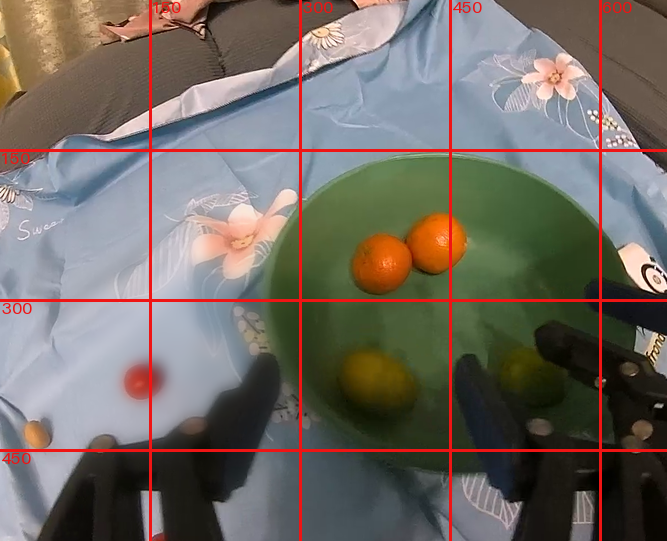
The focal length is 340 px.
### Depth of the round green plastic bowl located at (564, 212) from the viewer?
185mm

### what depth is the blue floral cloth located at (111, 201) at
376mm

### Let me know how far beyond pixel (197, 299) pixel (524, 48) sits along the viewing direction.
201mm

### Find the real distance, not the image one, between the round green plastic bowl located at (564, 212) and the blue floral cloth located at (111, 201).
495mm

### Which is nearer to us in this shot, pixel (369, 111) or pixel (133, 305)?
pixel (133, 305)

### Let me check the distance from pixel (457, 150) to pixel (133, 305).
371mm

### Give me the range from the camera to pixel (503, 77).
458mm

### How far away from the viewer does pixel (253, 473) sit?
173mm

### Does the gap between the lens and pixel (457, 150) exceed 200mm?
yep

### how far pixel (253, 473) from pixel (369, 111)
434mm

